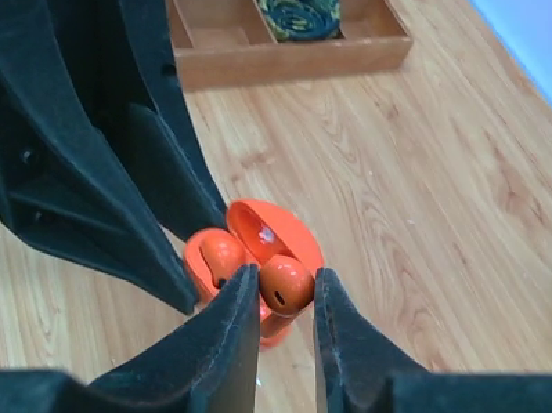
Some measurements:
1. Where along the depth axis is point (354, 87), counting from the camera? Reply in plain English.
I'd say 61.0 centimetres.
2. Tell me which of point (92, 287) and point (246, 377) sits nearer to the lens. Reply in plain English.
I'd say point (246, 377).
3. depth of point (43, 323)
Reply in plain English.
That's 39.0 centimetres.
